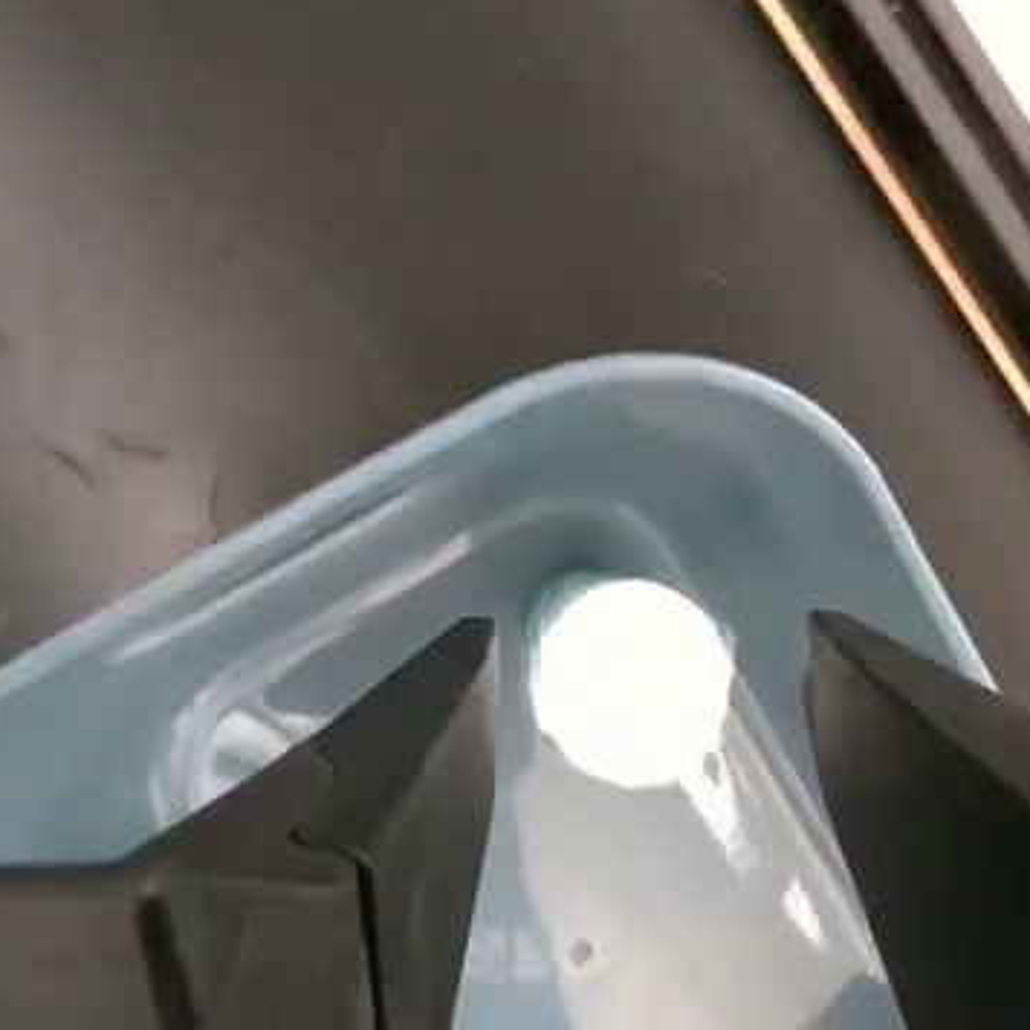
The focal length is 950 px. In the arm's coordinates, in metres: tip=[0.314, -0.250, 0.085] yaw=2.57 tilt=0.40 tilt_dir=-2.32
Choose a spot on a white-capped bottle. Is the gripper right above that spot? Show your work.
White-capped bottle: at (626, 675)
Spot straight below the gripper: (643, 644)
Gap right in the picture ≈ -0.002 m
Gap up in the picture ≈ -0.004 m
Picture right, in the arm's axes = (cos(yaw), sin(yaw)) = (cos(2.57), sin(2.57)) = (-0.841, 0.541)
Picture up, in the arm's axes = (-sin(yaw), cos(yaw)) = (-0.541, -0.841)
Move = gap right * picture right + gap up * picture up = -0.002 * (-0.841, 0.541) + (-0.004) * (-0.541, -0.841) = (0.004, 0.002) m
Goal = tip + move = (0.314, -0.250) + (0.004, 0.002) = (0.318, -0.248) m
Distance to move = sqrt(0.004^2 + 0.002^2) = 0.004 m
Lined up (within 0.02 m)? 0.004 < 0.02, so yes
